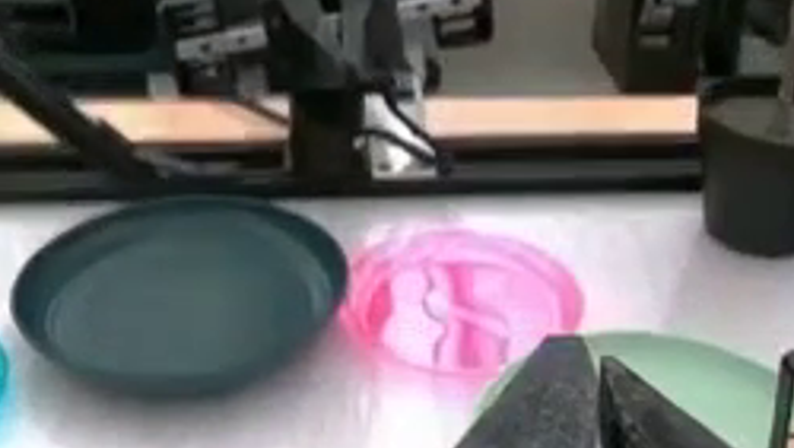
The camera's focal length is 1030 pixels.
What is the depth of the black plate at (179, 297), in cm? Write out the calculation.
Physical span ≈ 19.2 cm
Edges: (11, 298), (341, 298)
Span in the image = 341 - 11 = 330 px
Distance = focal length × physical span / span in the image = 1030 × 19.2 / 330 = 59.9 cm
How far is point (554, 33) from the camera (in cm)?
357.6
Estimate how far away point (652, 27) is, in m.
3.157
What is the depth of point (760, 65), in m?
3.156
